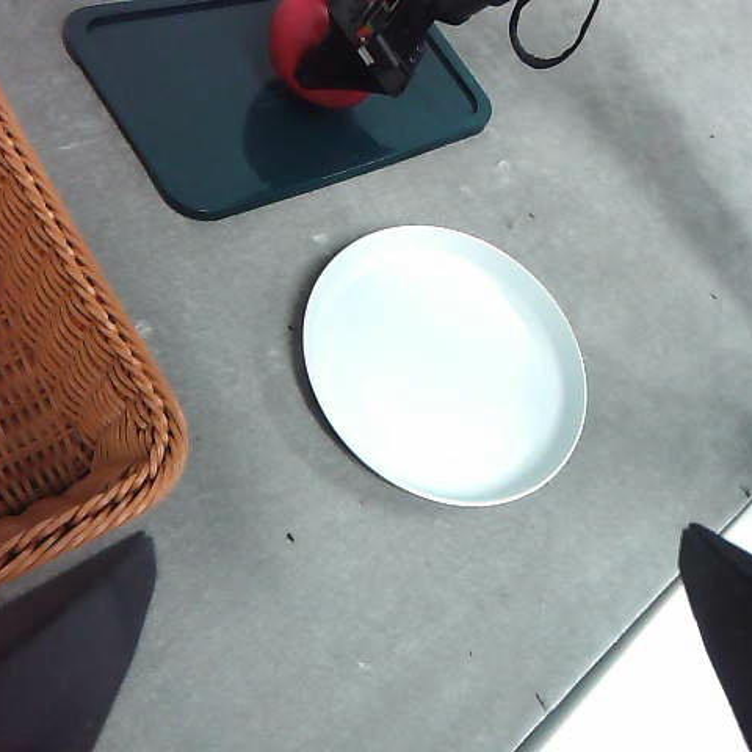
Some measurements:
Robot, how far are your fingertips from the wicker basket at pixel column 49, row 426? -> 0.283 meters.
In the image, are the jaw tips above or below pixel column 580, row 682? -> Above.
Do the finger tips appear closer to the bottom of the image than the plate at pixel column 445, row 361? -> Yes.
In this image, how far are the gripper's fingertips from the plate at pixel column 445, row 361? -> 0.328 meters.
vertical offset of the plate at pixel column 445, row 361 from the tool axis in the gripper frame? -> 0.077 meters down.
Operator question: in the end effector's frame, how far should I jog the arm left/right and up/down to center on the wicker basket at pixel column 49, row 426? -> 0.179 meters left and 0.071 meters down.
